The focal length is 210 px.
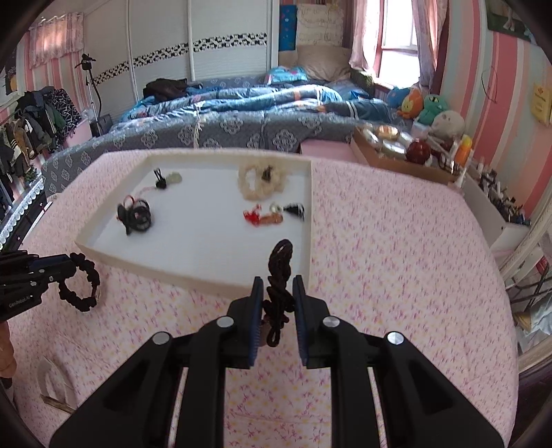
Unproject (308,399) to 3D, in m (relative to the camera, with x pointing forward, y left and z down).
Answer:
(0.140, -0.028, 0.153)

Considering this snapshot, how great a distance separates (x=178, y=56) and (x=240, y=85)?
104.3 centimetres

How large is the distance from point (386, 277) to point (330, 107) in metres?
0.842

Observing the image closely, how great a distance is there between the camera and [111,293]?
0.197m

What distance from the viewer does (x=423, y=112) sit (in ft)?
2.628

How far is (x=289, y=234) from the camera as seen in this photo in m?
0.272

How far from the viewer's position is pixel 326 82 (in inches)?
72.15

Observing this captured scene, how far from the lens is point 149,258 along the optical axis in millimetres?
237

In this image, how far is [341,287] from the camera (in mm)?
222

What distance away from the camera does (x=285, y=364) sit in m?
0.165

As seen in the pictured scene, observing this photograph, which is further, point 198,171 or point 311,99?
point 311,99

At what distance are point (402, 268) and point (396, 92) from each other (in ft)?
4.512

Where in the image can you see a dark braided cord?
(280, 272)

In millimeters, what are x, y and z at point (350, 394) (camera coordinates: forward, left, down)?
(43, -21, 47)

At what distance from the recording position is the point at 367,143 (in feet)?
1.754

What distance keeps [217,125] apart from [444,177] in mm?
773

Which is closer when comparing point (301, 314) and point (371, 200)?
point (301, 314)

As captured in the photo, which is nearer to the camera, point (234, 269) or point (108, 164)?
point (234, 269)
